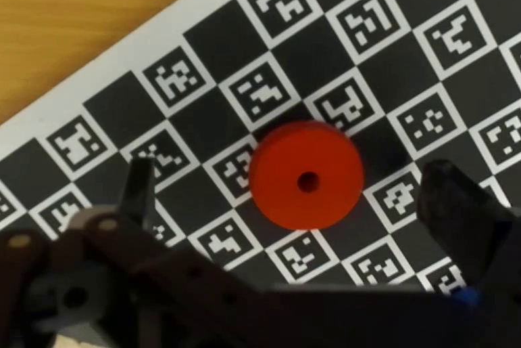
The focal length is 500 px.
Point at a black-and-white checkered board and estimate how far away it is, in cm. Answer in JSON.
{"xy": [428, 35], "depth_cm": 15.6}
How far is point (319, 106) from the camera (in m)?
0.16
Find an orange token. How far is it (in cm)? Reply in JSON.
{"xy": [305, 176], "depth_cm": 16.3}
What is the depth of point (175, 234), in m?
0.18
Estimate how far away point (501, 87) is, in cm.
16.0
